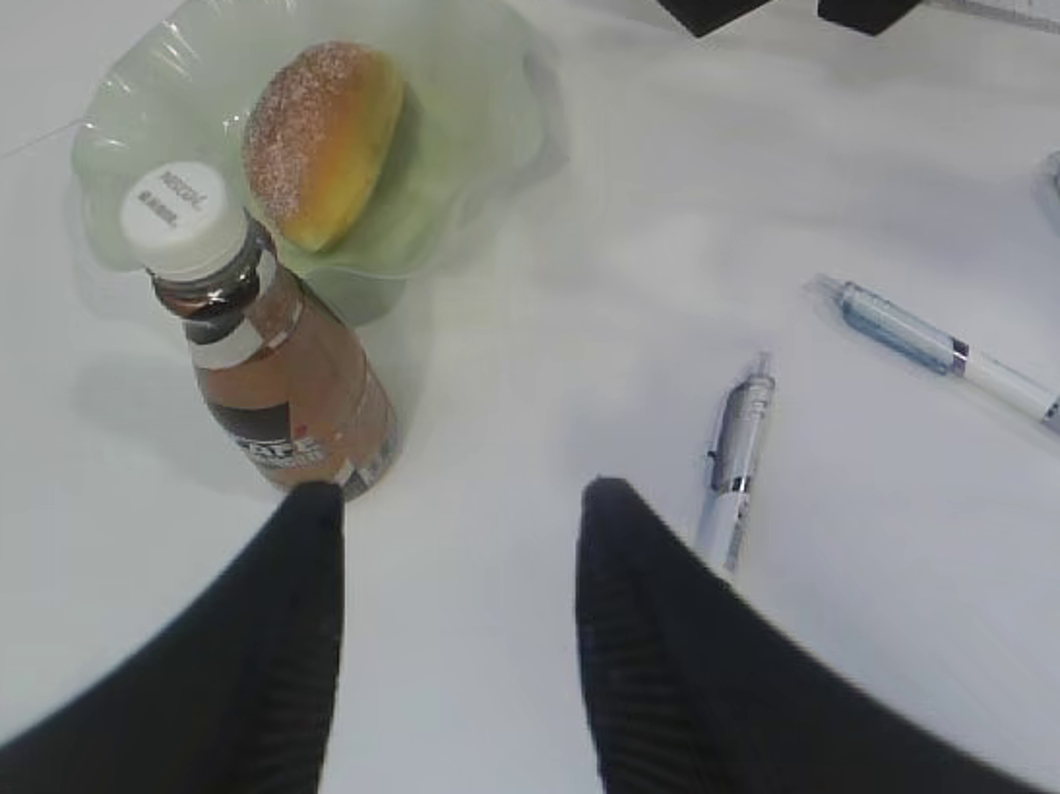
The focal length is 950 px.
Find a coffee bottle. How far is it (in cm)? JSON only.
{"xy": [291, 386], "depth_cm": 31.2}
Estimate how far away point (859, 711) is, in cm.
7.2
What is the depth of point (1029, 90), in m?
0.430
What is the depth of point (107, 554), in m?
0.391
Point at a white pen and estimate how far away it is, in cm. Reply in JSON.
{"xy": [743, 427], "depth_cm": 36.0}
